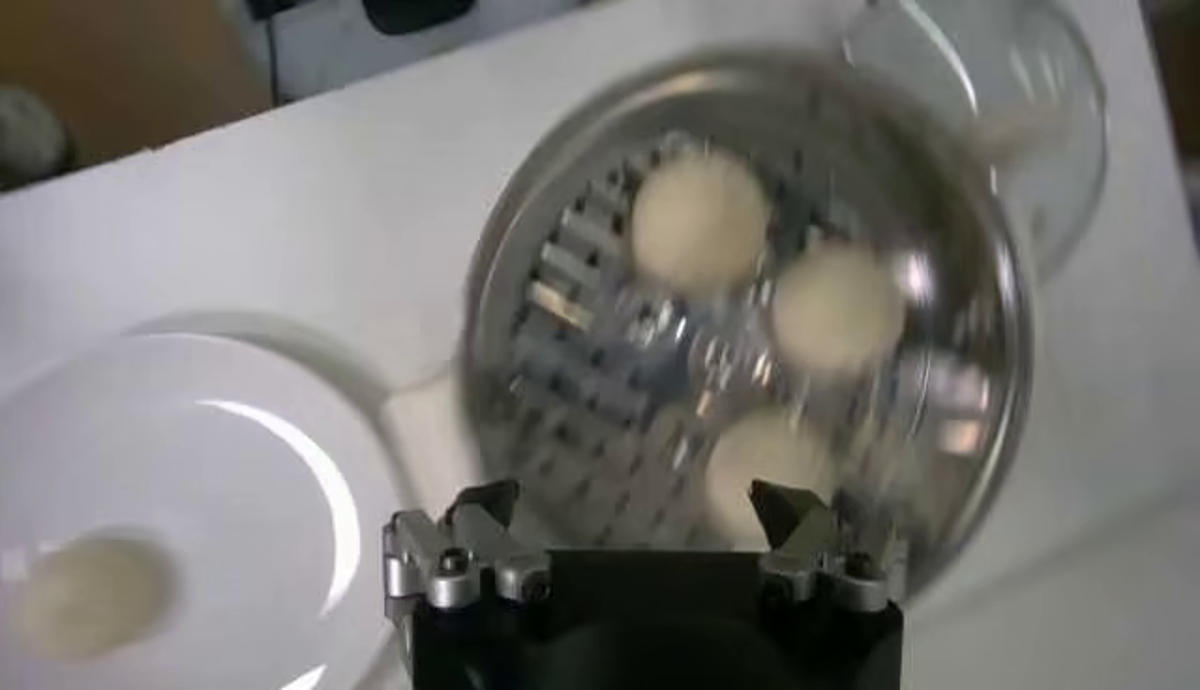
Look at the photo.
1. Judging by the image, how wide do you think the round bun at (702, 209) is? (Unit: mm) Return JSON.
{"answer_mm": 80}
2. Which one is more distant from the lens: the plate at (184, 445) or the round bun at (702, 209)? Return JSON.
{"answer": "plate"}
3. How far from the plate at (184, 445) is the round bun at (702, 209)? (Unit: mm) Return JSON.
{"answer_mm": 408}
